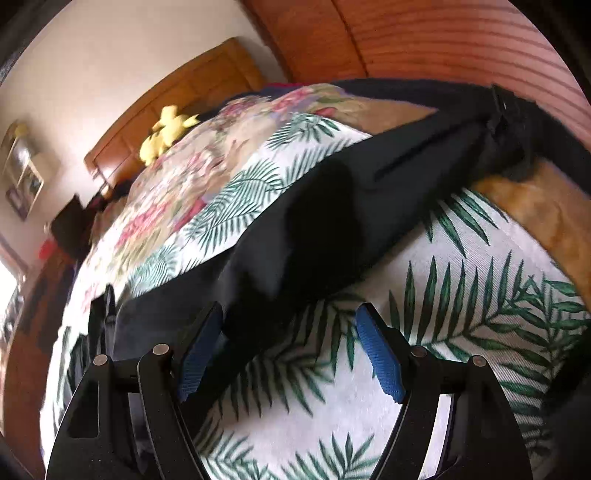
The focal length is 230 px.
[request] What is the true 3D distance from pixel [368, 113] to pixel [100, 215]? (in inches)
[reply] 64.5 inches
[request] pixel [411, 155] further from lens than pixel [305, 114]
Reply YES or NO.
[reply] NO
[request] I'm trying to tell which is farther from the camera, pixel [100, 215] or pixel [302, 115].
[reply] pixel [100, 215]
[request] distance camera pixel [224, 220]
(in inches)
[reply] 12.9 inches
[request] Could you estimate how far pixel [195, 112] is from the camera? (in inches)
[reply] 49.2 inches
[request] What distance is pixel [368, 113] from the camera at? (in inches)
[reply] 10.1 inches
